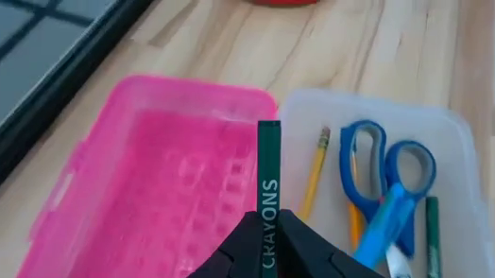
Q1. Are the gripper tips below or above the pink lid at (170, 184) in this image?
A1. below

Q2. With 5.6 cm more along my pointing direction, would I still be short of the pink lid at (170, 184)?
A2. yes

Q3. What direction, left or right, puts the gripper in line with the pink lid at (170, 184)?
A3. left

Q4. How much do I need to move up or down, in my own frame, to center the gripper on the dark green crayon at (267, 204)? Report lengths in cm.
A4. 1.2 cm up

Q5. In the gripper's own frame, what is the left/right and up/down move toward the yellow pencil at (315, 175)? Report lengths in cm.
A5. 4.2 cm to the right, 2.3 cm down

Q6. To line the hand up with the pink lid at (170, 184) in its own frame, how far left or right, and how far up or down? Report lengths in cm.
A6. 6.5 cm to the left, 3.2 cm down

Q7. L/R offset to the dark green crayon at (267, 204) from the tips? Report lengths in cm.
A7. 0.2 cm to the left

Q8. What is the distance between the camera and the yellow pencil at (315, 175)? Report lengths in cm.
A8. 22.4 cm

